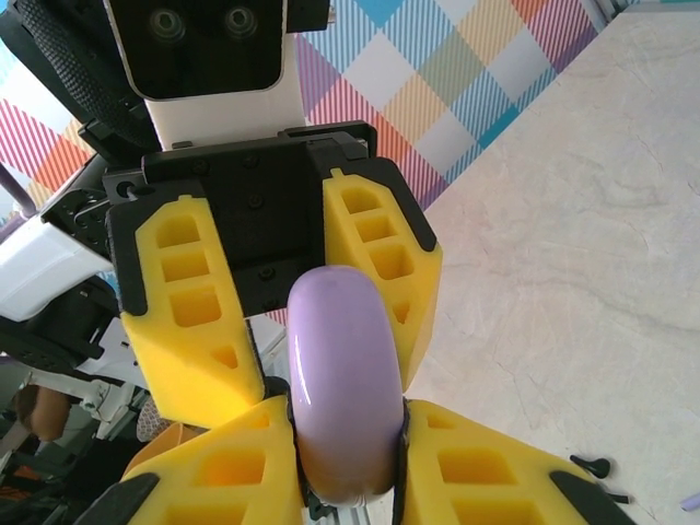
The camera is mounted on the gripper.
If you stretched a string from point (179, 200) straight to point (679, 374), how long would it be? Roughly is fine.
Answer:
approx 41 centimetres
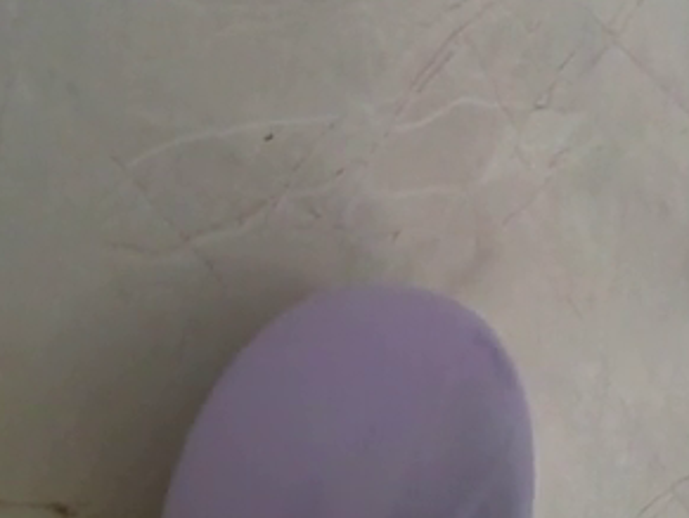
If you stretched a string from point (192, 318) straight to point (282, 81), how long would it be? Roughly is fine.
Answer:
approx 3 centimetres
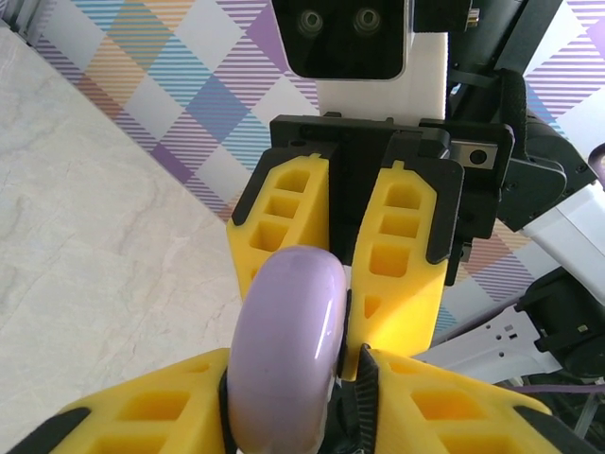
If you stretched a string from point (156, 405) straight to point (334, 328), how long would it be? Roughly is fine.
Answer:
approx 4 centimetres
